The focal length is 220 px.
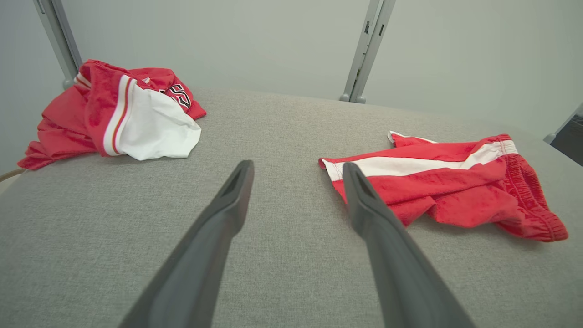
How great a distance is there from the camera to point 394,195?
0.261 m

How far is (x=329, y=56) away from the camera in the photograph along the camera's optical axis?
79.5cm

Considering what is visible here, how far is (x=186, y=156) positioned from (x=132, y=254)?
0.429 feet

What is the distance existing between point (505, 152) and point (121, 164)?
0.540 meters

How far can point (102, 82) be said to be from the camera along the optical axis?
0.264 meters

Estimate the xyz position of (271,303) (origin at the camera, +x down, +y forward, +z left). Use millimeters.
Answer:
(130, 195, 17)

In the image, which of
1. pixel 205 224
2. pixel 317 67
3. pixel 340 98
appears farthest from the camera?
pixel 340 98

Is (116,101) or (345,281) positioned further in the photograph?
(116,101)

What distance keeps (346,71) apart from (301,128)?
56.1 centimetres

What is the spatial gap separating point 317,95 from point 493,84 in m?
0.724

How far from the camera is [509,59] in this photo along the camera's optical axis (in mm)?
811

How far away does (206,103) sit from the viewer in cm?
41.6

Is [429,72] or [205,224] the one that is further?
[429,72]

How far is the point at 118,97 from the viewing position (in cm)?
27.4

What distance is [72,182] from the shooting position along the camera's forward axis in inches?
9.85

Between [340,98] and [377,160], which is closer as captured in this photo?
[377,160]

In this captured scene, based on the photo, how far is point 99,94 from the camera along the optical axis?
26.2cm

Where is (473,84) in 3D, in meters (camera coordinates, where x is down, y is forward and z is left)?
(-0.297, 0.874, -0.740)

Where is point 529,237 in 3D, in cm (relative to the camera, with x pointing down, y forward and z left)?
(9.8, 25.5, -29.1)

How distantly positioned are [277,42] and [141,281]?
2.503ft

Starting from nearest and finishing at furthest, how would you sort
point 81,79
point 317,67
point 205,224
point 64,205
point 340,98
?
1. point 205,224
2. point 64,205
3. point 81,79
4. point 317,67
5. point 340,98

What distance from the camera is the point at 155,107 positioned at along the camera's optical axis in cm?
30.5

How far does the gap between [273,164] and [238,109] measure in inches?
6.26
